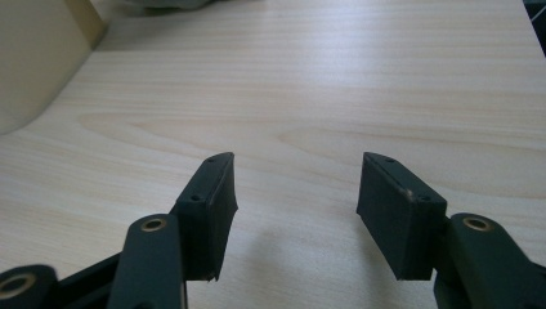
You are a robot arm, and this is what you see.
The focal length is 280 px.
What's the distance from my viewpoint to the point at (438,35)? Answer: 0.171 meters
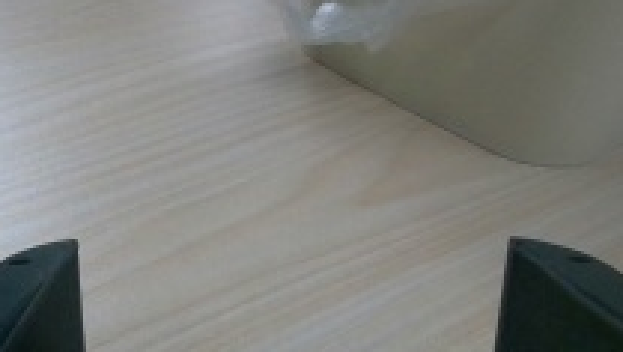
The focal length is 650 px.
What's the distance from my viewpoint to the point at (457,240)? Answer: 0.199 meters
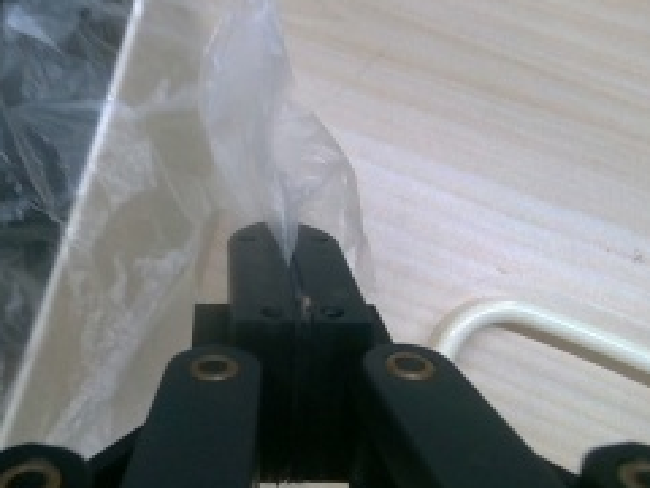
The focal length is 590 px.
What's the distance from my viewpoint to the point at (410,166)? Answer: 0.261 meters
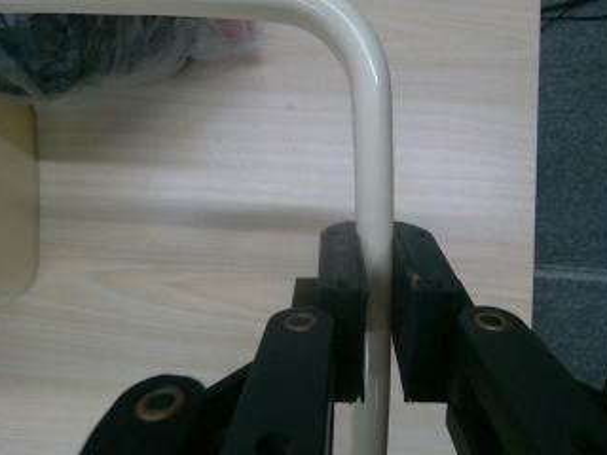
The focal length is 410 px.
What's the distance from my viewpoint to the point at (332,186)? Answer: 0.260 meters
